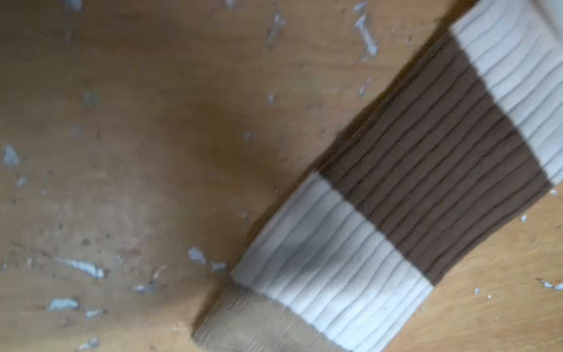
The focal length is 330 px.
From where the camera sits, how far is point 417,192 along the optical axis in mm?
120

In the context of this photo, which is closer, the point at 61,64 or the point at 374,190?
the point at 61,64

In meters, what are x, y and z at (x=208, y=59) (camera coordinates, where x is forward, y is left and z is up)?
(0.099, 0.020, 0.031)

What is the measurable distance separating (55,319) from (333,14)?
127mm

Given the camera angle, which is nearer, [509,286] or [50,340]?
[50,340]

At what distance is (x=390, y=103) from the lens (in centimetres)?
11.0

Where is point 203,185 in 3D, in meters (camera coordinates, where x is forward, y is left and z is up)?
(0.110, 0.024, -0.003)

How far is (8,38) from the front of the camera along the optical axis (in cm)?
9.0

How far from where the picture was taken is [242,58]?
0.10 m

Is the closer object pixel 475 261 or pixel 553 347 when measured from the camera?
pixel 475 261

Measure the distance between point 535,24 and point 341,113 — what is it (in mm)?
73

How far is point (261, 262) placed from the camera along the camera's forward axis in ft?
0.40

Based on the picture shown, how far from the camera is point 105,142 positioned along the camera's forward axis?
0.10m

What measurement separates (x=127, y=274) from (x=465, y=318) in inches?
5.97

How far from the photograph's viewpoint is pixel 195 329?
0.13m

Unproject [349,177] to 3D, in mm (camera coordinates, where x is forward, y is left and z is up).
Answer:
(116, -25, -1)

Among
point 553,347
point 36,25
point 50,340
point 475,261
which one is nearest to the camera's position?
point 36,25

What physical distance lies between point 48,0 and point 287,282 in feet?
0.34

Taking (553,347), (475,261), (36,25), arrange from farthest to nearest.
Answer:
(553,347)
(475,261)
(36,25)

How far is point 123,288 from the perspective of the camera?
11.6 centimetres

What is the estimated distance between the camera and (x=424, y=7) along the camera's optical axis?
0.10 meters

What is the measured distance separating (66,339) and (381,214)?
116 mm

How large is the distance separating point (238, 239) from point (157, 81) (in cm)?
5.4
